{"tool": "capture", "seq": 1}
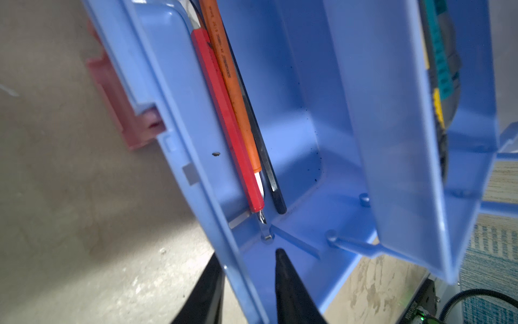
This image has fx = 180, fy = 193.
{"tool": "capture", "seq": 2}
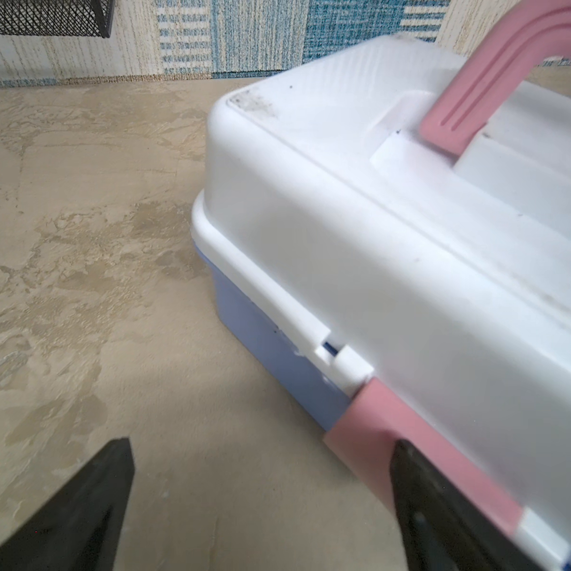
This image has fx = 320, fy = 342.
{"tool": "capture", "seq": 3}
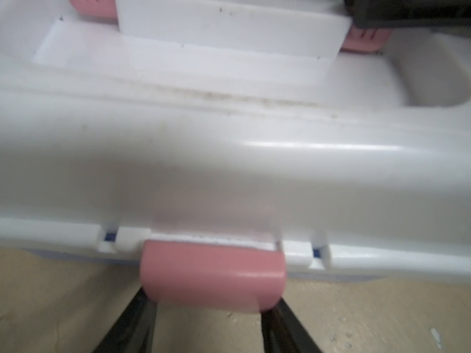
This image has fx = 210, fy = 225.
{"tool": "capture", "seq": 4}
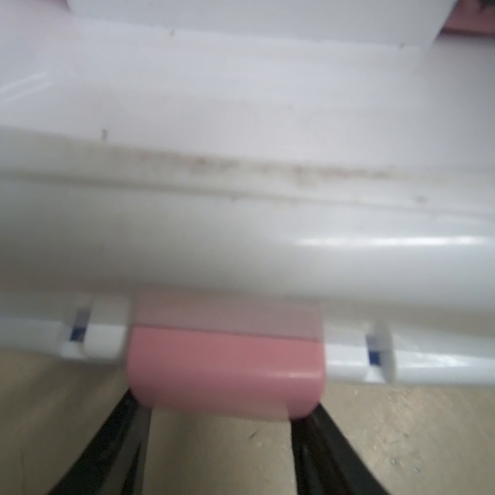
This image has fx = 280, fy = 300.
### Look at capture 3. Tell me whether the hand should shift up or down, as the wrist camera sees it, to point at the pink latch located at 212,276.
up

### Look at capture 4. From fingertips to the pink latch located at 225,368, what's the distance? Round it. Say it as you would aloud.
four centimetres

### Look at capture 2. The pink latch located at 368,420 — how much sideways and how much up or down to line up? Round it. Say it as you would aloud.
right by three centimetres and up by one centimetre

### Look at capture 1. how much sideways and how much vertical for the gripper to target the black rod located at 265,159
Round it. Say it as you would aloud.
right by two centimetres and up by two centimetres

